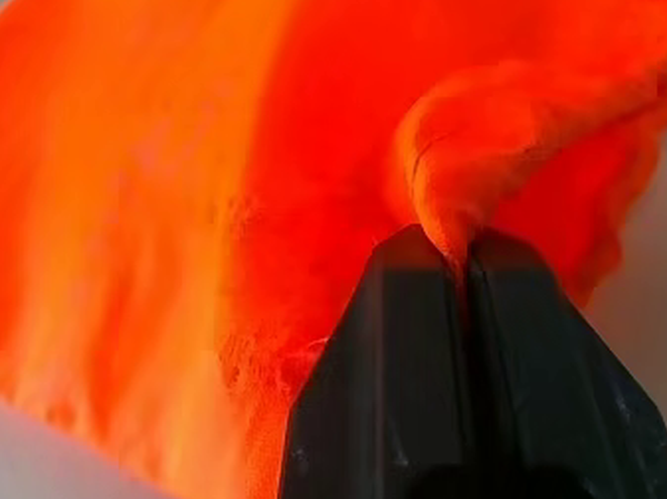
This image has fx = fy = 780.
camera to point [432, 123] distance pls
~108 millimetres
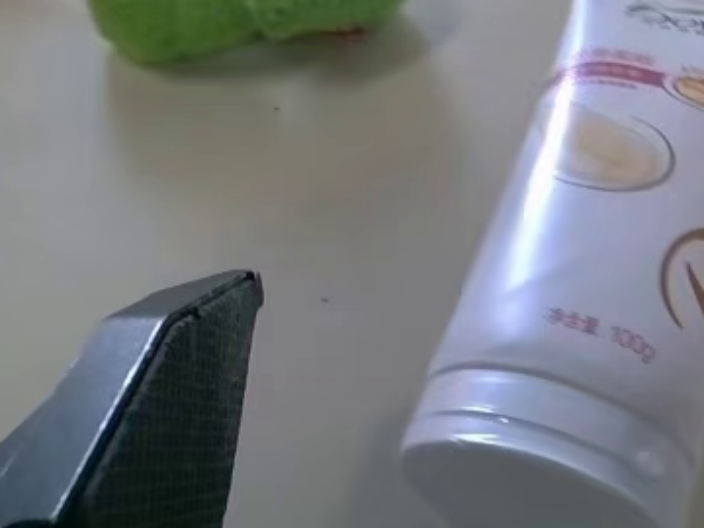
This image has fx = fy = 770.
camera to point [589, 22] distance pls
~172 millimetres
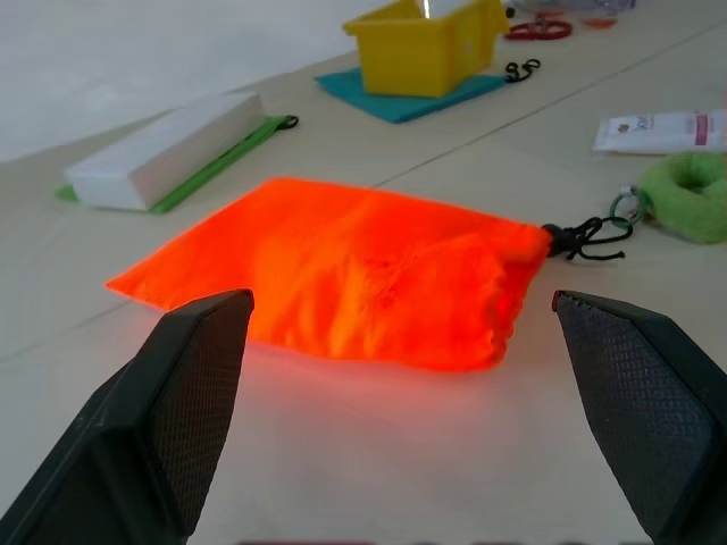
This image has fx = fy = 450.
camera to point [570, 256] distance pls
~236 millimetres
